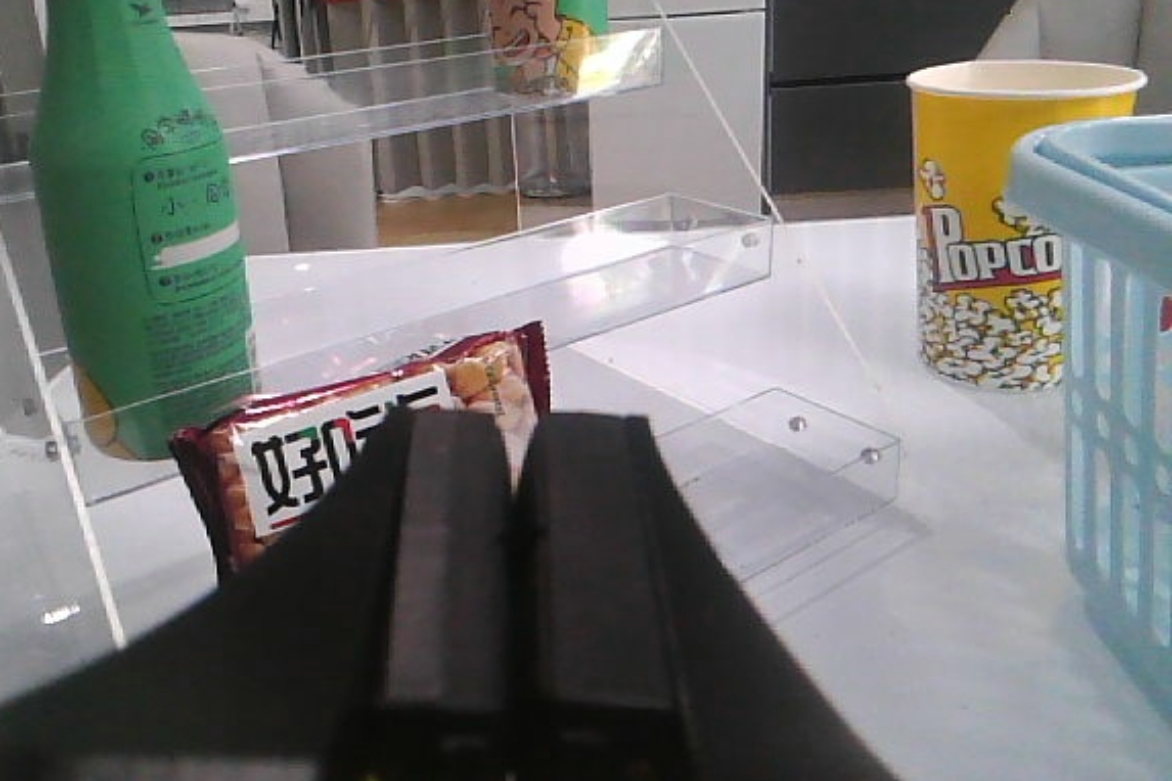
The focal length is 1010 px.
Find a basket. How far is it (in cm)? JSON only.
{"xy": [1093, 178], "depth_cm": 32.4}
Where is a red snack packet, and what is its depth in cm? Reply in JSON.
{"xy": [256, 469], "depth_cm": 32.7}
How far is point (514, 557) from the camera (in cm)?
8.9
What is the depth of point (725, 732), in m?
0.07
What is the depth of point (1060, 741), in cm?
33.9
